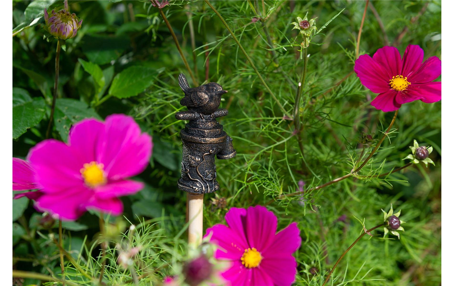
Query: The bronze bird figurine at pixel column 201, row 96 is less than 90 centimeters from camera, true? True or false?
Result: true
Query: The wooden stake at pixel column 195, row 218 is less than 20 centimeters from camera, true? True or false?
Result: false
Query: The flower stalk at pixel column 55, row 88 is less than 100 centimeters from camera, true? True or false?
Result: true
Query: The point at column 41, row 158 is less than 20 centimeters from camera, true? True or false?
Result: false
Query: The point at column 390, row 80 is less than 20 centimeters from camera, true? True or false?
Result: false
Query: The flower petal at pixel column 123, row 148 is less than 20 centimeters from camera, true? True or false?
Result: false
